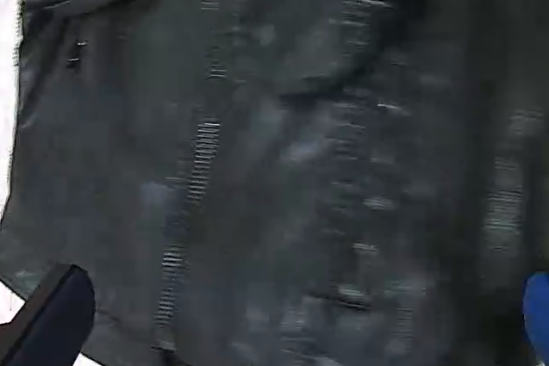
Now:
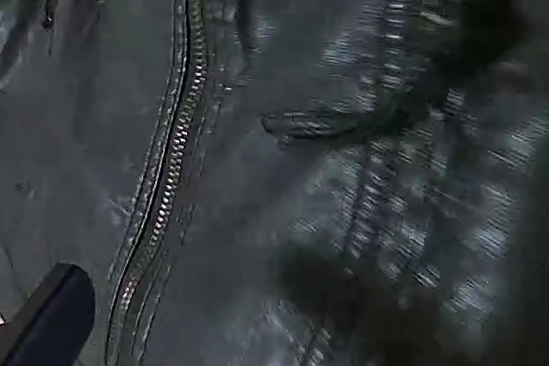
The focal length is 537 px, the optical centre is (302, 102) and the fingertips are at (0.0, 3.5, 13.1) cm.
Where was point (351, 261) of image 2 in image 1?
[342, 176]
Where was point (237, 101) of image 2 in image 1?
[251, 87]
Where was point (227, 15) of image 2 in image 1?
[239, 29]
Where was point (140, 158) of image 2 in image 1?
[182, 146]
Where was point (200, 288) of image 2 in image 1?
[235, 233]
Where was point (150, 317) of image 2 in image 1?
[195, 269]
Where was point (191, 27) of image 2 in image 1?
[211, 42]
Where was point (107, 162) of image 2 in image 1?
[147, 158]
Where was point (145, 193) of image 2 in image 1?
[185, 172]
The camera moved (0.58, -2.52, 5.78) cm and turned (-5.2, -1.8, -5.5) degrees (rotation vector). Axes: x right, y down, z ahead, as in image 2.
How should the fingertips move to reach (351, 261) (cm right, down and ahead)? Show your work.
Match in image 1: (342, 176)
Lens distortion: small
Corrected for the turn = (342, 176) rotated by (5.2, 1.8, 5.5) degrees = (354, 131)
Disparity in y = 131 - 261 = -130 px
Pixels from centre = 131 - 102 = 29 px
Depth = (focal length * move down - pixels from centre * move ahead) / disparity = (537 * (-2.52) - 29 * 5.78) / (-130) = (-1353.24 - 167.62) / (-130) = -1520.86 / (-130) = 11.7 cm
Right of the camera = (x - centre x) * depth / focal length = (351 - 302) * 11.7 / 537 = 1.1 cm
Down from the camera = (y - centre y) * depth / focal length = (261 - 102) * 11.7 / 537 = 3.5 cm
From the fingertips = (right, down, depth) - fingertips = (1.1, 3.5, 11.7) - (0.0, 3.5, 13.1) = (1.1, 0.0, -1.4) cm
Between the fingers? yes
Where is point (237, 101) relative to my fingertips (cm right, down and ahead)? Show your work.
Match in image 1: (251, 87)
Lens distortion: small
Corrected for the turn = (251, 87) rotated by (5.2, 1.8, 5.5) degrees = (272, 34)
Disparity in y = 34 - 101 = -67 px
Pixels from centre = 34 - 102 = -68 px
Depth = (focal length * move down - pixels from centre * move ahead) / disparity = (537 * (-2.52) - (-68) * 5.78) / (-67) = (-1353.24 - (-393.04)) / (-67) = -960.2 / (-67) = 14.3 cm
Right of the camera = (x - centre x) * depth / focal length = (237 - 302) * 14.3 / 537 = -1.7 cm
Down from the camera = (y - centre y) * depth / focal length = (101 - 102) * 14.3 / 537 = 0.0 cm
From the fingertips = (right, down, depth) - fingertips = (-1.7, 0.0, 14.3) - (0.0, 3.5, 13.1) = (-1.7, -3.5, 1.2) cm
Between the fingers? no
